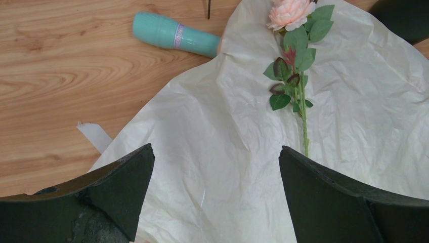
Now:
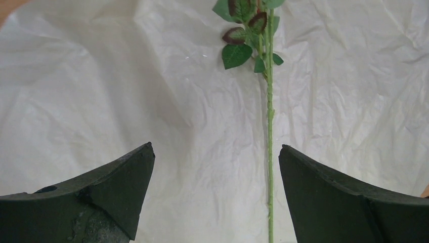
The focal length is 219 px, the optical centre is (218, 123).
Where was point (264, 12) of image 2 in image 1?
[297, 74]
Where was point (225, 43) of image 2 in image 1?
[271, 94]
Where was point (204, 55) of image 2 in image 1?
[258, 101]
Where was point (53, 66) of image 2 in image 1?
[177, 108]
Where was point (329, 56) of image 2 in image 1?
[348, 100]
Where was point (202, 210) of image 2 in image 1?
[257, 216]
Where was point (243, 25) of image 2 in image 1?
[283, 81]
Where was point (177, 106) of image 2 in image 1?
[240, 135]
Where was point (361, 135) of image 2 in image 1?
[385, 162]
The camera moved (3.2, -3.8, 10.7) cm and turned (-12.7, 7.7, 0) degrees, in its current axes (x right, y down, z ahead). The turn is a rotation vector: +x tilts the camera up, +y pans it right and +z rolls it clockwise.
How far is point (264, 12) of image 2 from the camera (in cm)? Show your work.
Match in image 1: (297, 74)
Lens distortion: small
With the camera's turn undone = (297, 74) rotated by (12.7, -7.7, 0) degrees = (270, 23)
Disparity in y = 23 - 12 = 11 px
Pixels from centre = 23 - 123 = -100 px
Depth = (focal length · move down - pixels from centre · move ahead) / disparity = (219 · (-3.8) - (-100) · 10.7) / 11 = (-832.2 - (-1070)) / 11 = 237.8 / 11 = 21.6 cm
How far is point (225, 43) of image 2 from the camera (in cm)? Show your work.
Match in image 1: (271, 94)
Lens distortion: small
With the camera's turn undone = (271, 94) rotated by (12.7, -7.7, 0) degrees = (243, 44)
Disparity in x = 243 - 225 = 18 px
Pixels from centre = 243 - 218 = 25 px
Depth = (focal length · move right - pixels from centre · move ahead) / disparity = (219 · 3.2 - 25 · 10.7) / 18 = (700.8 - 267.5) / 18 = 433.3 / 18 = 24.1 cm
